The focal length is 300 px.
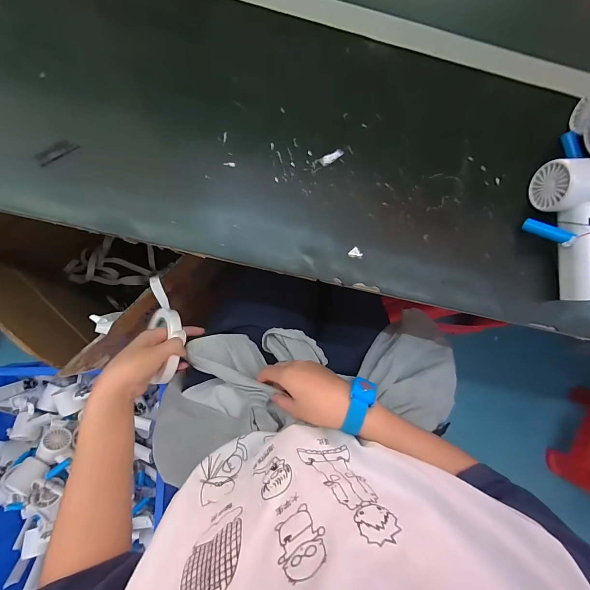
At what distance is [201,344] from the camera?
1.350 ft

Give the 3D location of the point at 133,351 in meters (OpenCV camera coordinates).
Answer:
(-0.203, 0.071, 0.373)

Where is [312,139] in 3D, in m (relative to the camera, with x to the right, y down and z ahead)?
(0.020, -0.181, 0.345)

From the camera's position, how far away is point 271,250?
33.6cm

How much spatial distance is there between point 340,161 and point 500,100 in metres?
0.224

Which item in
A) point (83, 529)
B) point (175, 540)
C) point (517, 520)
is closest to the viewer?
point (517, 520)

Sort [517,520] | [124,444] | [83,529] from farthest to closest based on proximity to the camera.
[124,444], [83,529], [517,520]

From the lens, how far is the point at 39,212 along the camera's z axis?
310 millimetres

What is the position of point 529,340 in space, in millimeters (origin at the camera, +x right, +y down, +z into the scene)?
(859, 167, 1085)

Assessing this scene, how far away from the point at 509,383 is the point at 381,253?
1.333 metres

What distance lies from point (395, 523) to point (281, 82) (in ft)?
1.441

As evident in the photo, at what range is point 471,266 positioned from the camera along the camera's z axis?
35.2 cm

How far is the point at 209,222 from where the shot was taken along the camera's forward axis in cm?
32.6

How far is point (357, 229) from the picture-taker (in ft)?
1.111

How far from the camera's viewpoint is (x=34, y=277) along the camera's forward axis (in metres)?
0.706

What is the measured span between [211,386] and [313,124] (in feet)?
1.235

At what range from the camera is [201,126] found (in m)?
0.336

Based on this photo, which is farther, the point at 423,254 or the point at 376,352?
the point at 376,352

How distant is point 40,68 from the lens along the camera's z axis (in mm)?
323

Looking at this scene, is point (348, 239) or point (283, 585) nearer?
point (283, 585)

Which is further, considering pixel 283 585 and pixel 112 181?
pixel 112 181

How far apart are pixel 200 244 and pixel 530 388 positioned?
1.453 metres

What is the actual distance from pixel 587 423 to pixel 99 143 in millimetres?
1538
